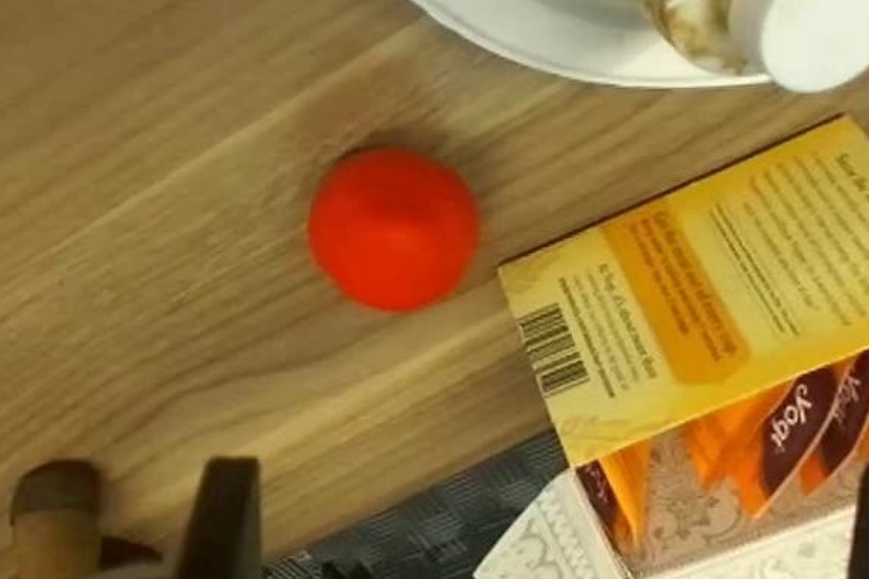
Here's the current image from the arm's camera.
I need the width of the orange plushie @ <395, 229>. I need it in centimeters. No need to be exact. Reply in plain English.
Looks like 5 centimeters.
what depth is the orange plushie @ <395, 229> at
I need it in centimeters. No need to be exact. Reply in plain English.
The depth is 28 centimeters.
